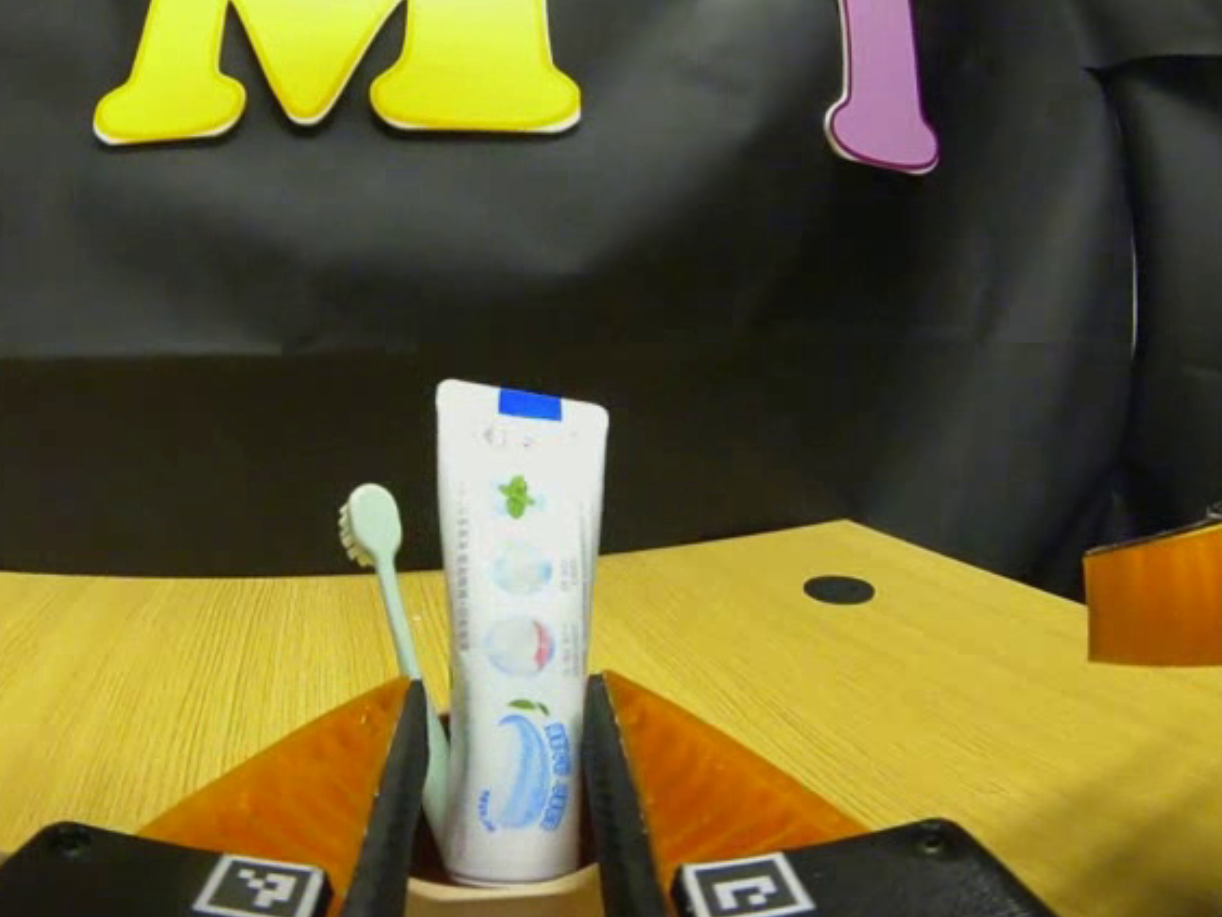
Out of the white toothpaste tube and the light wooden table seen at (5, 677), which is closer in?
[A] the white toothpaste tube
[B] the light wooden table
A
Does the white toothpaste tube measure wider than 6 centimetres across?
[A] No
[B] Yes
A
The light green toothbrush is how far from the camera?
[A] 18 centimetres
[B] 26 centimetres
A
